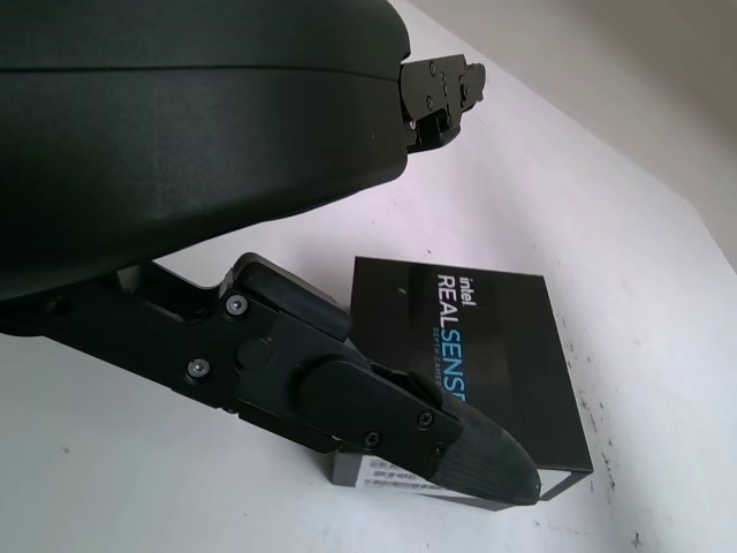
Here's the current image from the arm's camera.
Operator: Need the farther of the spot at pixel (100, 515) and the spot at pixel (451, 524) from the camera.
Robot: the spot at pixel (451, 524)
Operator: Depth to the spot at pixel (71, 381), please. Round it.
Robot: 0.16 metres
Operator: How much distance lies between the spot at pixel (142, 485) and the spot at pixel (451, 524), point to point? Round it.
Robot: 0.14 metres
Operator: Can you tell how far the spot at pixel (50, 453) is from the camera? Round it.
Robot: 0.15 metres
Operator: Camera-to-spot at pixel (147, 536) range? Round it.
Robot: 0.15 metres
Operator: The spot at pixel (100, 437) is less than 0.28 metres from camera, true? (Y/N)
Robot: Y
